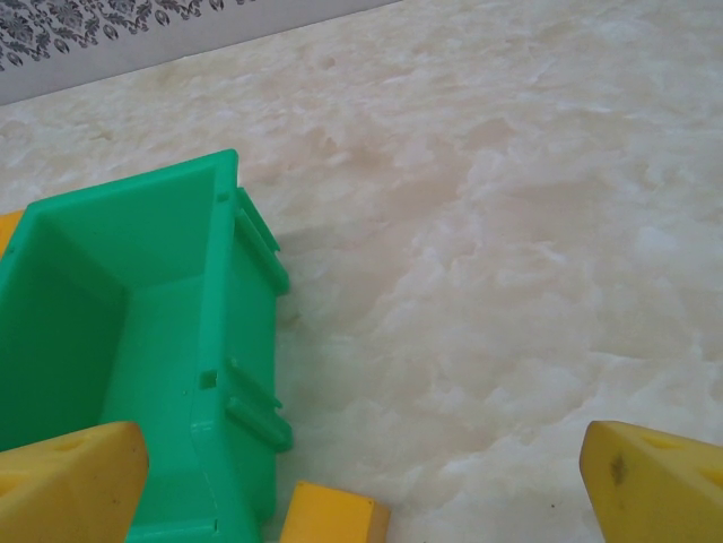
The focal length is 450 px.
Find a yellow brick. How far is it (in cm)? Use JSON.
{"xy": [324, 515], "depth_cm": 15.9}
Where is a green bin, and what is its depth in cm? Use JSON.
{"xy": [141, 282], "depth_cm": 27.9}
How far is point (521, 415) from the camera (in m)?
0.193
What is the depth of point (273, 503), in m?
0.196
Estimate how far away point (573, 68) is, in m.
0.314
